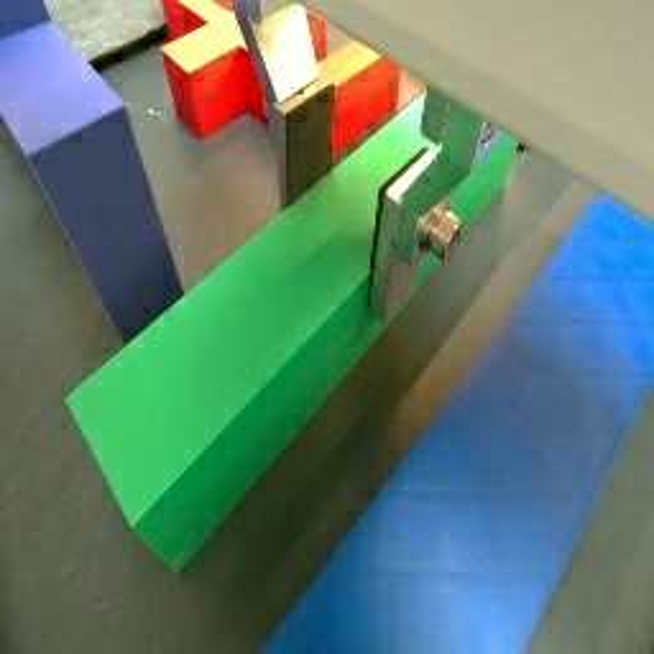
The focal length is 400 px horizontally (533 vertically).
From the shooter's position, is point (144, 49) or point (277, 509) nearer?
point (277, 509)

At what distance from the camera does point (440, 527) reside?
92 mm

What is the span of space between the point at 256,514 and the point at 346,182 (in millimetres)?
93

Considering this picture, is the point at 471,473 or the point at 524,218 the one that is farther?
the point at 524,218

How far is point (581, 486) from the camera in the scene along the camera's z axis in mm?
96

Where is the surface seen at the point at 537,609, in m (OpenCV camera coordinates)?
(0.046, 0.044, 0.084)

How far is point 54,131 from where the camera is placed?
4.61 inches

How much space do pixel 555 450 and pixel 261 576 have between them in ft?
0.29

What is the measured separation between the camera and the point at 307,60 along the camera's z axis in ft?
0.42

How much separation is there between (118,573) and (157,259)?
0.09 m

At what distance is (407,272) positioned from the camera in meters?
0.13

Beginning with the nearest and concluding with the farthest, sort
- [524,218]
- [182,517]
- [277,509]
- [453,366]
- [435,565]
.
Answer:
[435,565], [182,517], [277,509], [453,366], [524,218]

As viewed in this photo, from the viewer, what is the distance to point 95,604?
119mm

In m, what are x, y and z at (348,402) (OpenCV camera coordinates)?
(0.011, 0.020, 0.150)

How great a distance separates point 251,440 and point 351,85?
15.1 cm

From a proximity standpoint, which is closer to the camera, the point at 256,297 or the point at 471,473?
the point at 471,473

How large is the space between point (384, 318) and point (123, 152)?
0.311ft

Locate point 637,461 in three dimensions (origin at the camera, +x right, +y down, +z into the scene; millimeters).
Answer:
(110, 34, 137)

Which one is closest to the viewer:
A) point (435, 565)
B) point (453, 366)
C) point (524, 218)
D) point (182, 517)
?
point (435, 565)

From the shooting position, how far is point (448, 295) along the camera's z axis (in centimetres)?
17.3

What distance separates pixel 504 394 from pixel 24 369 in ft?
0.58

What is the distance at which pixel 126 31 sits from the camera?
0.893 feet

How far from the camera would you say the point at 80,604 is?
0.12m
